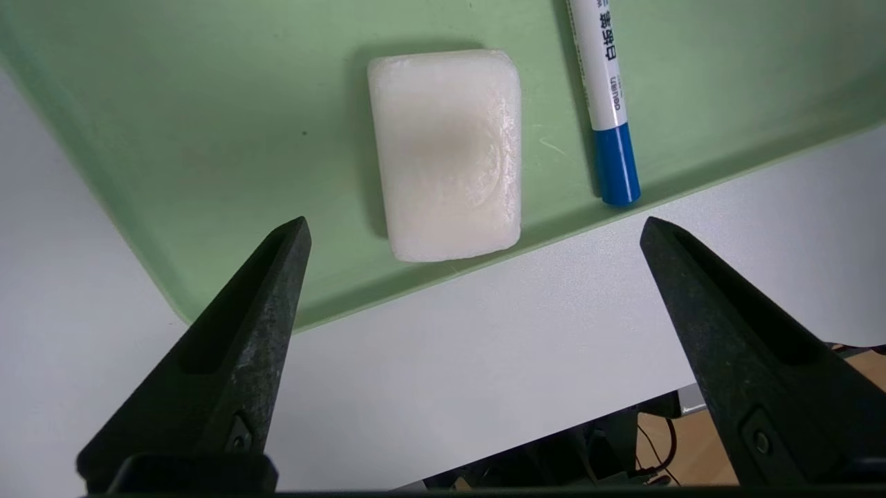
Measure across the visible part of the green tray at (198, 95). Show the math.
Actual size ~ 23.2 cm
Opposite edges: (75, 164), (588, 164)
Size in pixels = 588 - 75 = 513 px
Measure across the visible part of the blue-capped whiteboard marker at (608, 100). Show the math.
Actual size ~ 1.5 cm
Opposite edges: (588, 104), (623, 98)
Size in pixels = sqrt((623 - 588)**2 + (104 - 98)**2) = 36 px
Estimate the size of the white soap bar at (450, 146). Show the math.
Actual size ~ 8.4 cm
Opposite edges: (441, 52), (461, 257)
Size in pixels = sqrt((461 - 441)**2 + (257 - 52)**2) = 206 px
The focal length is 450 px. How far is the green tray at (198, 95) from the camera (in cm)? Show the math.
Distance from the camera = focal length * actual size / size in pixels = 450 * 23.2 / 513 = 20.4 cm
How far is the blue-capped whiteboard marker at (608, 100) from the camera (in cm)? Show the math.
Distance from the camera = focal length * actual size / size in pixels = 450 * 1.5 / 36 = 18.8 cm
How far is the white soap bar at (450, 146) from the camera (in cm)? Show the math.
Distance from the camera = focal length * actual size / size in pixels = 450 * 8.4 / 206 = 18.3 cm
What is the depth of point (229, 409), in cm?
7.3
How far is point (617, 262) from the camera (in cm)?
24.5
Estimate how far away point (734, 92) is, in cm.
21.4
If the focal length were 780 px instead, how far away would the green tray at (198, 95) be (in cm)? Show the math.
Distance from the camera = focal length * actual size / size in pixels = 780 * 23.2 / 513 = 35.3 cm
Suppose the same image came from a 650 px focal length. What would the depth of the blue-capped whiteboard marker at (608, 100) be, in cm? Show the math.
Distance from the camera = focal length * actual size / size in pixels = 650 * 1.5 / 36 = 27.1 cm
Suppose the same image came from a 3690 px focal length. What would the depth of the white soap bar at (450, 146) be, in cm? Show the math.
Distance from the camera = focal length * actual size / size in pixels = 3690 * 8.4 / 206 = 150.5 cm
